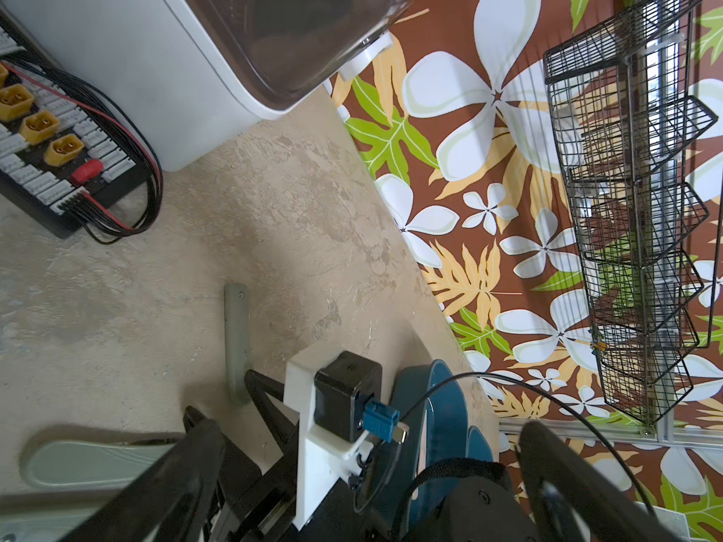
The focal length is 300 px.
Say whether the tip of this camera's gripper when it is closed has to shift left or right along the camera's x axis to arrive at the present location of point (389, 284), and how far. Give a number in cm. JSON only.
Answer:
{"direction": "right", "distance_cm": 4.6}

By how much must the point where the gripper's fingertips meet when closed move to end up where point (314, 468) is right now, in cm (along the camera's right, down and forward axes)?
(-2.9, 5.3, 7.5)

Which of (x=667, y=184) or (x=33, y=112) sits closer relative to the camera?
(x=33, y=112)

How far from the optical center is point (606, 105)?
386 millimetres

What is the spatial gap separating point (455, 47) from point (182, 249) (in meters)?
0.417

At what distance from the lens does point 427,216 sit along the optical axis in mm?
591

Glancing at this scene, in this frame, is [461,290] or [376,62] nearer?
[376,62]

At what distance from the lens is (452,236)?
60.3 centimetres

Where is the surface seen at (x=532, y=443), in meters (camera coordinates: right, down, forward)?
(0.050, 0.047, 0.088)

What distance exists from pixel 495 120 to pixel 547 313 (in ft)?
1.331

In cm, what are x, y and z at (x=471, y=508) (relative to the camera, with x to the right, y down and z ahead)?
(5.4, 10.7, 14.6)

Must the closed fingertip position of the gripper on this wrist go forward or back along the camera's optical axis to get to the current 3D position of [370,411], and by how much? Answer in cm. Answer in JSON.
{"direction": "forward", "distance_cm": 5.9}

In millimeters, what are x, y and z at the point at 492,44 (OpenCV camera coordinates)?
(175, -281, 394)

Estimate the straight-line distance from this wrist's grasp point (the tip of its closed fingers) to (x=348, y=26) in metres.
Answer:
0.163

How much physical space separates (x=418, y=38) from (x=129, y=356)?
0.476 meters

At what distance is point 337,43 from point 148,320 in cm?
21.2

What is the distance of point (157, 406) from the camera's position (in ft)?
0.723

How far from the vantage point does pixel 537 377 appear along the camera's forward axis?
2.571ft

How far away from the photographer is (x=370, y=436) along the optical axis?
0.166m

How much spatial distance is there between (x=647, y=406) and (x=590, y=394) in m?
0.109

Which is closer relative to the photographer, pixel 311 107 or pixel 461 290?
pixel 311 107

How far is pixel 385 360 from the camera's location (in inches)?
18.35

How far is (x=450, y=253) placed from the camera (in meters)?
0.630

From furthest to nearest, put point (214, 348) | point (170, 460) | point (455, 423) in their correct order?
1. point (455, 423)
2. point (214, 348)
3. point (170, 460)

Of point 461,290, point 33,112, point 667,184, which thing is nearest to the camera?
point 33,112

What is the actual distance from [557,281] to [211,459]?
65.5 cm

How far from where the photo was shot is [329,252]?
1.312 ft
